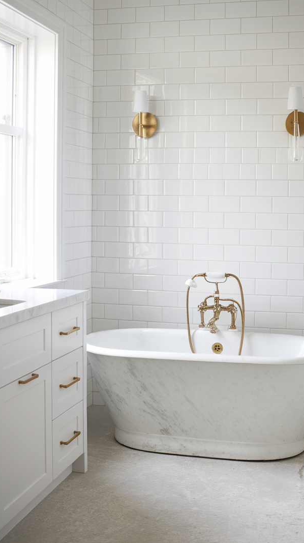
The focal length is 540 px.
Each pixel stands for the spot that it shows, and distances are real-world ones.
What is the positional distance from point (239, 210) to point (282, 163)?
45 cm

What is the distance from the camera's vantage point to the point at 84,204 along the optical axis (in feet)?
13.4

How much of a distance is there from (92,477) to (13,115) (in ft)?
7.44

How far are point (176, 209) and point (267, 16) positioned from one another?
1.52m

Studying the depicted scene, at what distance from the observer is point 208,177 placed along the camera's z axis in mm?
3986

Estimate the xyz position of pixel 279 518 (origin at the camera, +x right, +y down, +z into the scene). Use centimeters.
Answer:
(61, 118, 266)

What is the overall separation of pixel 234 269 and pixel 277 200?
0.59 metres

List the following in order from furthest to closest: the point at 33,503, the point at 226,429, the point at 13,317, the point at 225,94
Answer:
the point at 225,94 → the point at 226,429 → the point at 33,503 → the point at 13,317

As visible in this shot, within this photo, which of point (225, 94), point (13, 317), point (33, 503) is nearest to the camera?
point (13, 317)

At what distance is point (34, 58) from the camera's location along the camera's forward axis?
139 inches

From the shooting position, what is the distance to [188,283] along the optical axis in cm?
378

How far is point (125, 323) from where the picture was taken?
4.24 m

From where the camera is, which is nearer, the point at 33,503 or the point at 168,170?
the point at 33,503

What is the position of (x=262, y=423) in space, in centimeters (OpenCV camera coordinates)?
(65, 89, 321)

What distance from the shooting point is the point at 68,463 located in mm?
2867

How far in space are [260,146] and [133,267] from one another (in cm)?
130

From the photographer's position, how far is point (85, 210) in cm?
410

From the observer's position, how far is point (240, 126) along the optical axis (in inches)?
154

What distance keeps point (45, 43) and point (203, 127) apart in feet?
4.09

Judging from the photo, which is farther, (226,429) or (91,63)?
(91,63)

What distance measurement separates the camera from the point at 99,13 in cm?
408

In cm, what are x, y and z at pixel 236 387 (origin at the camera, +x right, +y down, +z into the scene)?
(48, 66, 314)

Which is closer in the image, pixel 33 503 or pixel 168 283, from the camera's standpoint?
pixel 33 503
